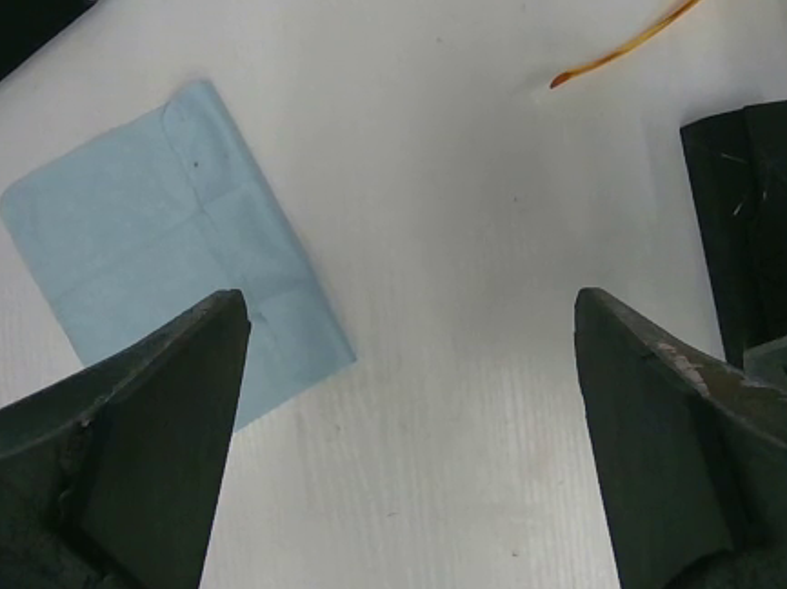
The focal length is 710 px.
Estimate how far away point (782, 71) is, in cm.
34.7
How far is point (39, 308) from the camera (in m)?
0.295
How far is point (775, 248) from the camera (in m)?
0.311
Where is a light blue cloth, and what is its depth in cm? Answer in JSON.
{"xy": [159, 215], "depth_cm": 30.3}
